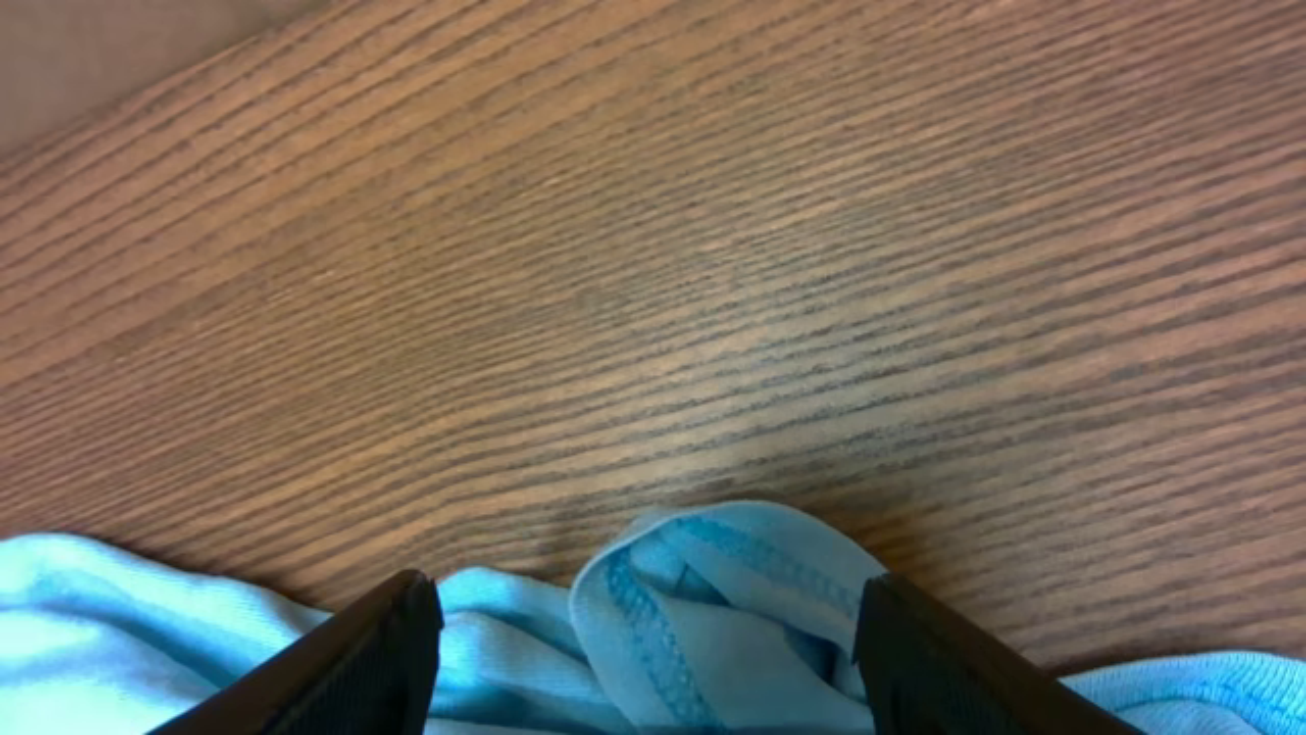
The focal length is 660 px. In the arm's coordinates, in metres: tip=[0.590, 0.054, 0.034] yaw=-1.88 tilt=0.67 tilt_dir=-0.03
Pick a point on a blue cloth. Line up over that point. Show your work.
Blue cloth: pixel (690, 642)
Going straight down, the gripper lands at: (683, 583)
Offset right in the image ≈ 0.001 m
Offset up in the image ≈ -0.010 m
Image right, in the arm's axes = (cos(yaw), sin(yaw)) = (cos(-1.88), sin(-1.88)) = (-0.304, -0.953)
Image up, in the arm's axes = (-sin(yaw), cos(yaw)) = (0.953, -0.304)
Move = offset right × image right + offset up × image up = 0.001 × (-0.304, -0.953) + (-0.010) × (0.953, -0.304) = (-0.010, 0.002) m
Target = tip + move = (0.590, 0.054) + (-0.010, 0.002) = (0.580, 0.056) m
Length of the move = √((-0.010)² + 0.002²) = 0.010 m
Lined up before moving (within 0.02 m)? 0.010 < 0.02, so yes
